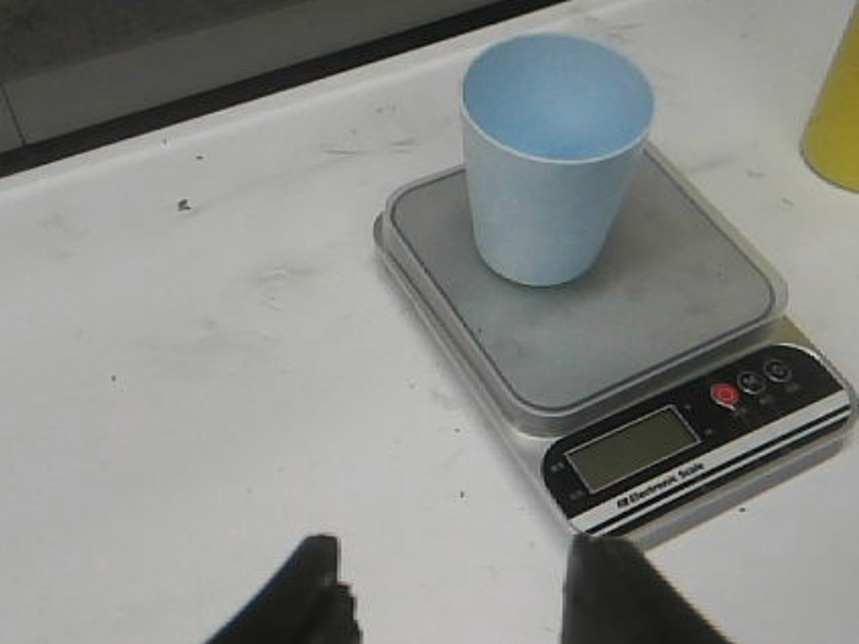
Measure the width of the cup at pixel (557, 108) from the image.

6.6 cm

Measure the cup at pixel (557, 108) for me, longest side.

10.0 cm

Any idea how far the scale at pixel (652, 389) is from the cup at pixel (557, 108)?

12.5 cm

